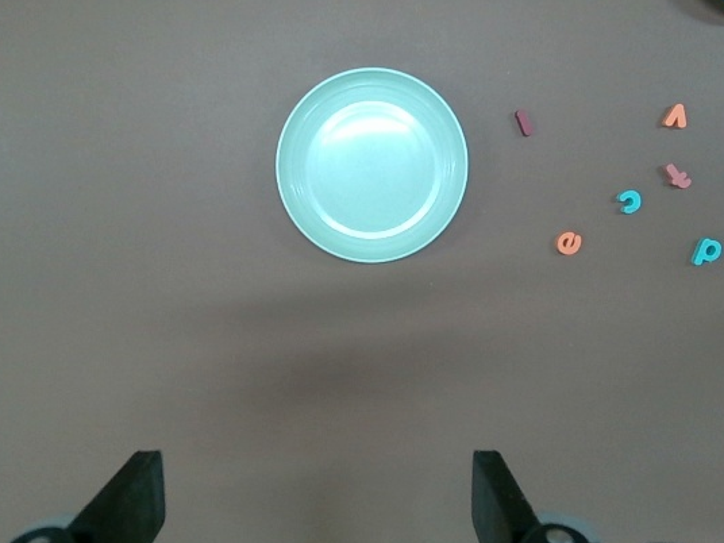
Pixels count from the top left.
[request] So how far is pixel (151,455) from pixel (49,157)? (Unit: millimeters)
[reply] 512 mm.
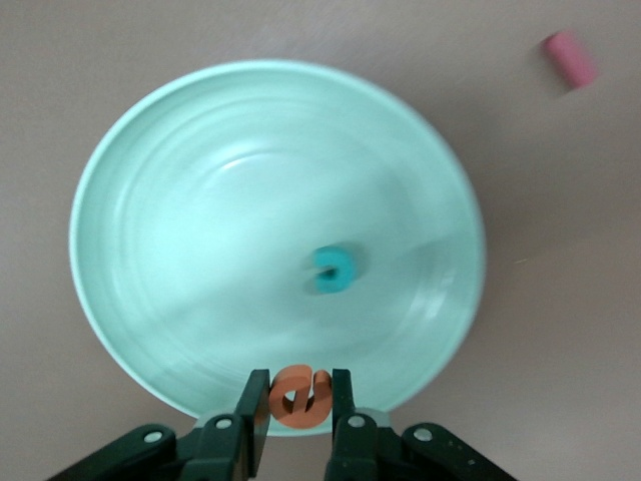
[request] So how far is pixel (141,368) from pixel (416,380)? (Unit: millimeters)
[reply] 147 mm.
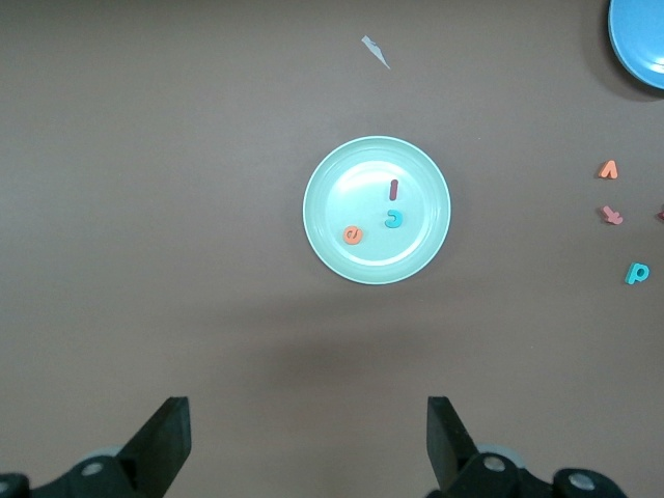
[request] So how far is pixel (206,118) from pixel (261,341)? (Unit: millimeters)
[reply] 320 mm.
